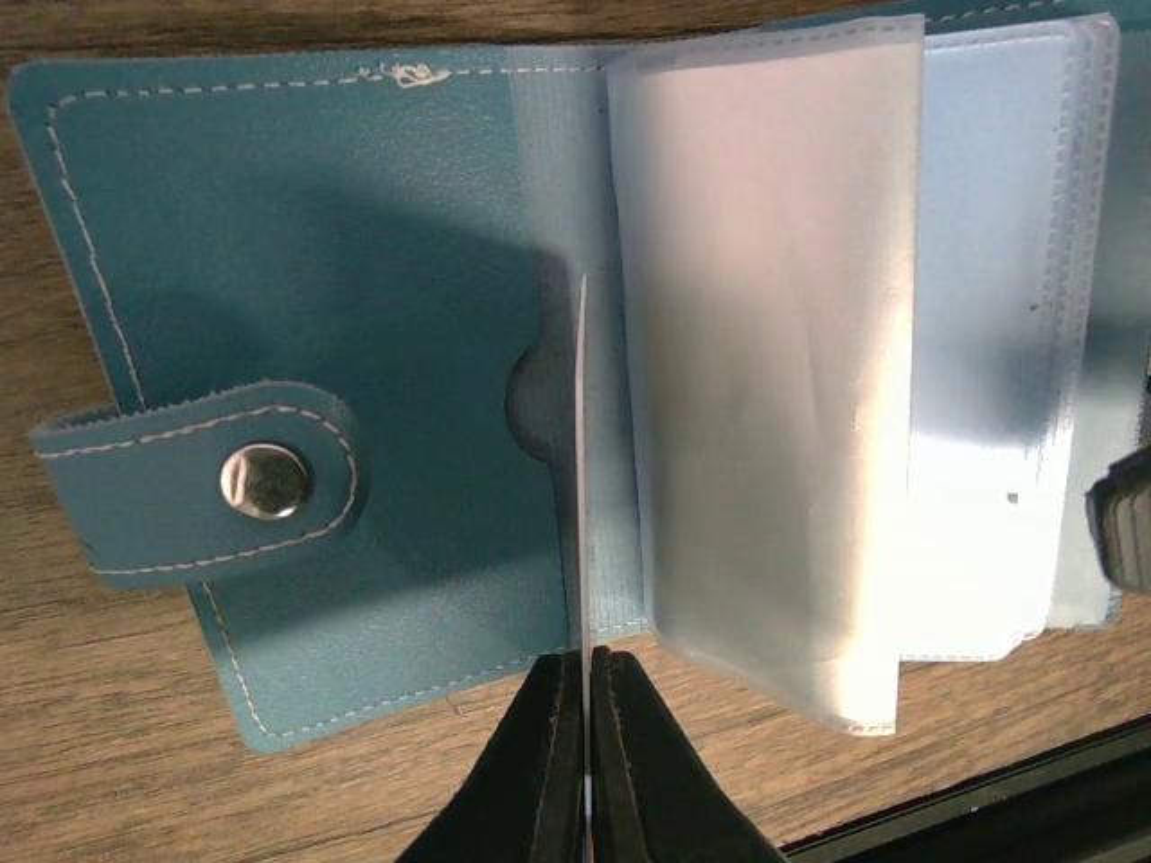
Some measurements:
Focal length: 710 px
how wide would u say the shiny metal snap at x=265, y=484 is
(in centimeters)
1.0 centimeters.
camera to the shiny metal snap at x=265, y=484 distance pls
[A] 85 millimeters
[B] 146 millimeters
[A]
